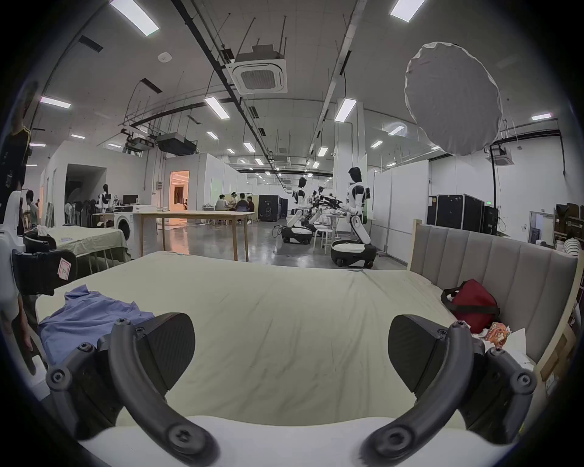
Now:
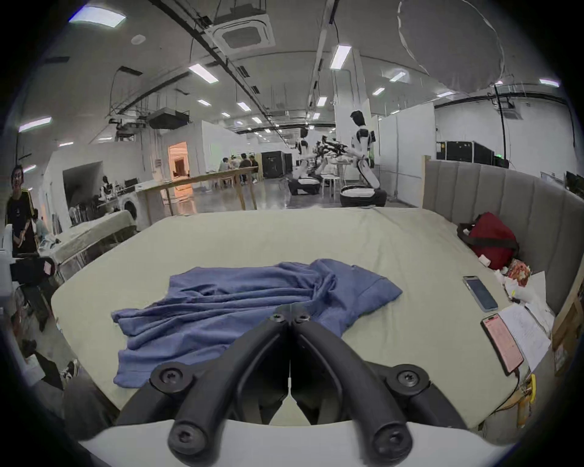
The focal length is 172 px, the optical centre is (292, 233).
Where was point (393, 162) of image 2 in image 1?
[385, 218]
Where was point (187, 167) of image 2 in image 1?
[185, 196]
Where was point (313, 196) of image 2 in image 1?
[304, 246]
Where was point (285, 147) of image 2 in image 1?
[282, 191]
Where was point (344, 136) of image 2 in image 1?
[340, 190]
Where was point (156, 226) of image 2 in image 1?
[149, 258]
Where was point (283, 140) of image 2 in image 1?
[282, 185]
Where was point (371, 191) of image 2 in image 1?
[362, 246]
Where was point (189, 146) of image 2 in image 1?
[191, 175]
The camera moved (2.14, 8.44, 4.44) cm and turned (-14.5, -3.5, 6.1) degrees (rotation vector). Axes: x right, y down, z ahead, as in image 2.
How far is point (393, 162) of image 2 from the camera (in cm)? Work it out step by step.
Same point in image 1: (385, 218)
Lens distortion: too large to triangulate
Estimated depth ≈ 286.0 cm
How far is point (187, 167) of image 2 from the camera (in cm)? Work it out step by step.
Same point in image 1: (185, 196)
Lens distortion: too large to triangulate
Estimated depth ≈ 640.5 cm
